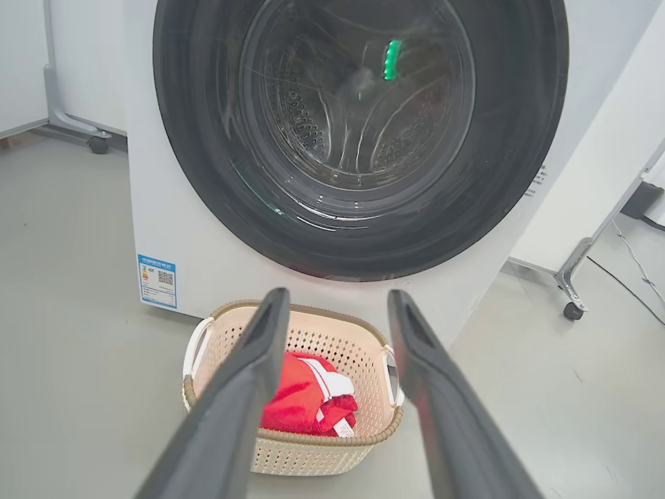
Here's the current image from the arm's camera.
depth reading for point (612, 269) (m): 1.516
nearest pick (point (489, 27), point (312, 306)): point (489, 27)
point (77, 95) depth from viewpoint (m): 1.011
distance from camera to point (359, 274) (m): 0.485
